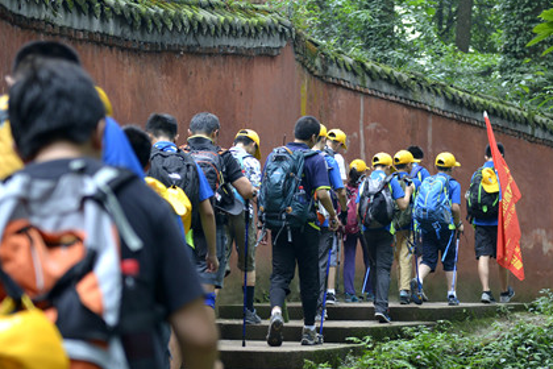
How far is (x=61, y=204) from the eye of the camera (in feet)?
8.51

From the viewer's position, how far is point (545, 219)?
61.5ft

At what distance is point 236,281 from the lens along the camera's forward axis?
11.6 meters

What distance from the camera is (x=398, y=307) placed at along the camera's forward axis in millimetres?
11729

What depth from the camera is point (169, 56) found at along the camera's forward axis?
10.9 metres

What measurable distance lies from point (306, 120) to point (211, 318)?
6.39 metres

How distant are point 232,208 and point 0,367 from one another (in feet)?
20.2

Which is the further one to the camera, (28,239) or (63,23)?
(63,23)

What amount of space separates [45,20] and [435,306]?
223 inches

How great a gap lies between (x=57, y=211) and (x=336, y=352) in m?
6.77

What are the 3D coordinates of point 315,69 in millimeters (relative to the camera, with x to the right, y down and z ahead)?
(513, -1516, 14183)

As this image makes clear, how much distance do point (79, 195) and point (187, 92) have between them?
8.69 meters

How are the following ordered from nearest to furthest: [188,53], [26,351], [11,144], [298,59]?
1. [26,351]
2. [11,144]
3. [188,53]
4. [298,59]

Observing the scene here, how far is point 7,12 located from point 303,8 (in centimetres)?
857

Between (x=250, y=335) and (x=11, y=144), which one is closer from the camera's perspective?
(x=11, y=144)

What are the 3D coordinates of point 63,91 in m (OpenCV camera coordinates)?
(-0.53, -0.23, 2.69)

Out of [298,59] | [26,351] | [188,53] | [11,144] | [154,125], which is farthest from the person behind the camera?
[298,59]

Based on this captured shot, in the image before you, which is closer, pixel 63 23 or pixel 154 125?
pixel 154 125

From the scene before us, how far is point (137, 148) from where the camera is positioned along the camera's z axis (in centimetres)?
550

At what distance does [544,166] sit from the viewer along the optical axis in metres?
19.1

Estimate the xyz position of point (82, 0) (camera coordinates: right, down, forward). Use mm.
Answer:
(-1667, -1577, 9360)

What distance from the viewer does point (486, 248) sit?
13.4m

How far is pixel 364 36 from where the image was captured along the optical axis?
887 inches
